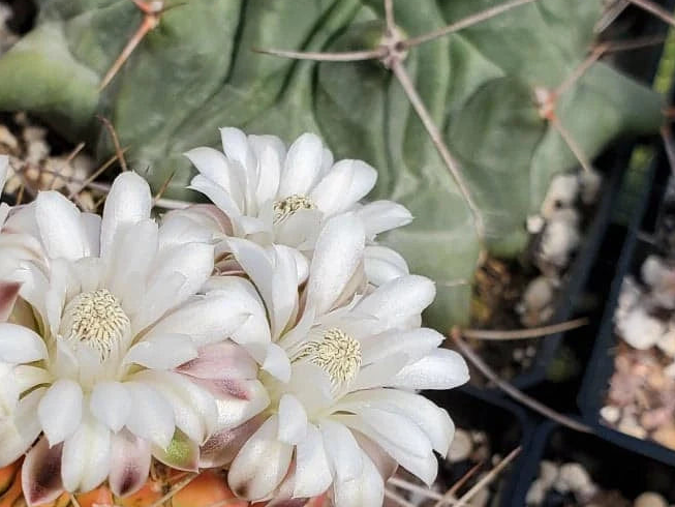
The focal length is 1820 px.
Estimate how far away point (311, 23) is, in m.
0.265
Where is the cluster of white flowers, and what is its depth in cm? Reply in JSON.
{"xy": [143, 326], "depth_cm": 18.5}
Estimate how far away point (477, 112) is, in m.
0.267
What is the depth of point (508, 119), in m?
0.265
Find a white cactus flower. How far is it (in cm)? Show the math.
Position in the image: (105, 349)
Opposite edges: (26, 494), (190, 219)
Apparent size = √((190 − 26)² + (494 − 219)²) = 320 px
Actual size ≈ 3.2 cm
Distance = focal length × actual size ÷ apparent size = 1820 × 3.2 ÷ 320 = 18.2 cm
